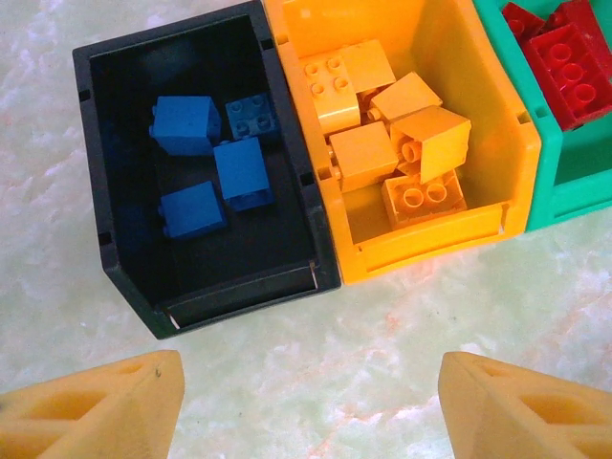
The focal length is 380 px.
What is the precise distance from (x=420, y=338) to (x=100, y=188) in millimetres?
219

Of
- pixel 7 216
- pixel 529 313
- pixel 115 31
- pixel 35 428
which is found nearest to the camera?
pixel 35 428

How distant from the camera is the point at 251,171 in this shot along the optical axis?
25.1 centimetres

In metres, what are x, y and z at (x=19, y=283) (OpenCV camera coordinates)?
(-0.213, 0.040, 0.276)

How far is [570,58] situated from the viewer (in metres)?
0.250

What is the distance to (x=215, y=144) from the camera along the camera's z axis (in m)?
0.280

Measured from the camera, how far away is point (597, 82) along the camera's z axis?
0.788 feet

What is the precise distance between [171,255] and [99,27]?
0.221 m

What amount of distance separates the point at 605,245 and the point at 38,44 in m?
0.481

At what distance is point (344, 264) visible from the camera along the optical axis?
0.223 metres

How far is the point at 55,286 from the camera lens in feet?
0.900

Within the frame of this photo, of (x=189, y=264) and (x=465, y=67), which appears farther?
(x=189, y=264)

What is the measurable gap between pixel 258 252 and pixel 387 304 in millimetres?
98

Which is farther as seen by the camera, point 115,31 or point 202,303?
point 115,31

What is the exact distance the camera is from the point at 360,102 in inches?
10.69

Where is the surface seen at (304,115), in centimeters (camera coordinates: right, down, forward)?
(-0.1, -6.4, 20.9)

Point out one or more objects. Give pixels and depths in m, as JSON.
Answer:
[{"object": "orange bin", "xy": [430, 244], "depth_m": 0.231}, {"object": "green bin", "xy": [574, 196], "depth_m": 0.229}, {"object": "black bin", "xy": [244, 299], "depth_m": 0.232}]

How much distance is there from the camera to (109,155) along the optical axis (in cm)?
21.8
